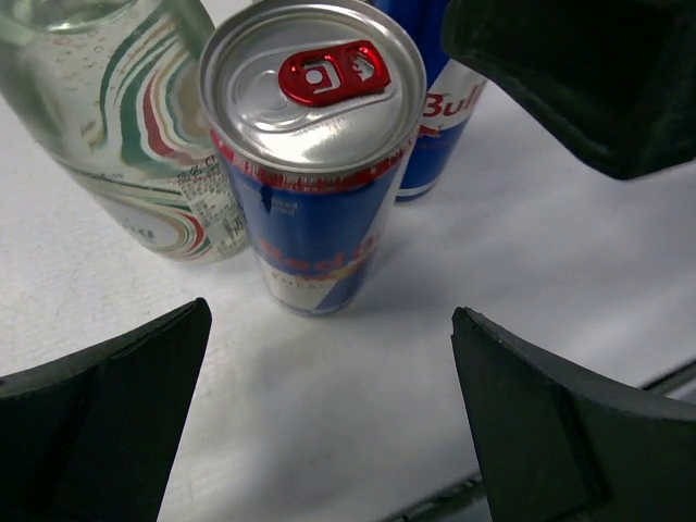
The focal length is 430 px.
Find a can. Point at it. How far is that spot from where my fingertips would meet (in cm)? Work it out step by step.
Where the fingertips would meet: at (329, 314), depth ≈ 14.9 cm
Can: at (312, 86), depth ≈ 9.5 cm
Forward = object depth − fingertip depth = 9.5 − 14.9 = -5.4 cm
Right of the fingertips ≈ -0.2 cm
Down from the fingertips ≈ -5.7 cm
Straight-line distance = √(forward² + right² + down²) = √((-5.4)² + (-0.2)² + (-5.7)²) = 7.9 cm
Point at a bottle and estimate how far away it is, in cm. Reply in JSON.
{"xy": [98, 49], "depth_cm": 10.9}
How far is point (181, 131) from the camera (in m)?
0.129
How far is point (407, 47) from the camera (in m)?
0.101
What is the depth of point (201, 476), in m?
0.184
